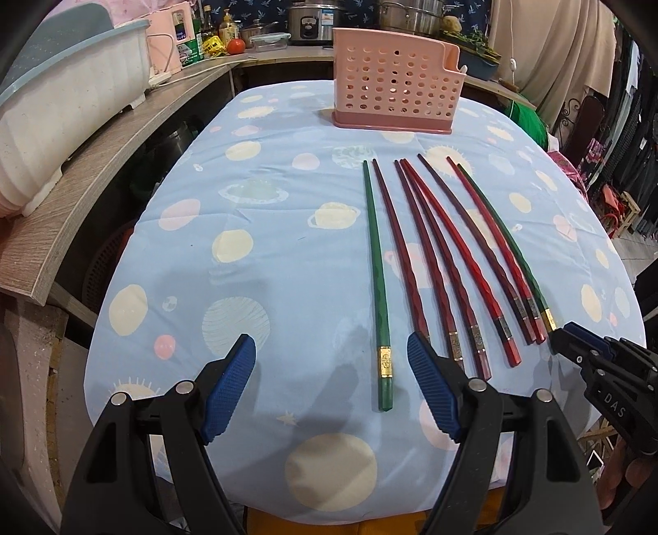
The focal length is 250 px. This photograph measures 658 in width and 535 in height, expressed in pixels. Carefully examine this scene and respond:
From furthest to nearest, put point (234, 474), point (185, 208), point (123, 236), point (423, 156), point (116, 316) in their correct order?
1. point (123, 236)
2. point (423, 156)
3. point (185, 208)
4. point (116, 316)
5. point (234, 474)

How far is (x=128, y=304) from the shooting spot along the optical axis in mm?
162

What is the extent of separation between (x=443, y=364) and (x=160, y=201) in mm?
297

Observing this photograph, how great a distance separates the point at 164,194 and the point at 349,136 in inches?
9.41

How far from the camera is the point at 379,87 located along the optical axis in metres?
0.27

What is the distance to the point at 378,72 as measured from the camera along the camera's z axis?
0.808 ft

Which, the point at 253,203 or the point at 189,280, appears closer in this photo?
the point at 189,280

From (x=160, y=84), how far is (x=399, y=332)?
2.287ft

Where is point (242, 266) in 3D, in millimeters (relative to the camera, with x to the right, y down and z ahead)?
(-67, 0, 185)

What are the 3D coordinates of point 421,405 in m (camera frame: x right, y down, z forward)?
(0.056, 0.084, 0.130)

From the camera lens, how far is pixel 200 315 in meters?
0.16

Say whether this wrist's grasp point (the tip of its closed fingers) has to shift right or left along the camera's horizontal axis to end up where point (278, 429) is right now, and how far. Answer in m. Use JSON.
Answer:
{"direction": "left", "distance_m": 0.029}

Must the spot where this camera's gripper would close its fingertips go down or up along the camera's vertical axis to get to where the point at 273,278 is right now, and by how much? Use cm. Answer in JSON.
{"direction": "up", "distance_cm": 2.6}

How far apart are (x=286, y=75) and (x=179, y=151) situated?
45.7 centimetres

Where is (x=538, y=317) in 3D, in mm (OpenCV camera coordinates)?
(174, 42, 154)

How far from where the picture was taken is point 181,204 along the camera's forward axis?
22.6 cm

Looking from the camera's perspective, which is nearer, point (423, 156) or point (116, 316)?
point (116, 316)

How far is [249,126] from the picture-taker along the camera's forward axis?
322 mm

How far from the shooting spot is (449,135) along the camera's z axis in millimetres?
315

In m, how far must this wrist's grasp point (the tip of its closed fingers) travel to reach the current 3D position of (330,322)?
0.03

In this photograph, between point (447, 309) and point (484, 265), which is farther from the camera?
point (484, 265)

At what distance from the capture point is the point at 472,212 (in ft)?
0.73

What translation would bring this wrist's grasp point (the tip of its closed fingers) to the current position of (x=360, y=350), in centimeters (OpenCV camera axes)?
(2.0, 1.7, 2.1)

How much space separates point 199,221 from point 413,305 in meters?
0.20

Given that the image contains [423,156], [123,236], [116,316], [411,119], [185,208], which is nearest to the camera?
[116,316]

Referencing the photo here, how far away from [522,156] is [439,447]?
0.45m

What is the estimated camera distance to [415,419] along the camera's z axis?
125 millimetres
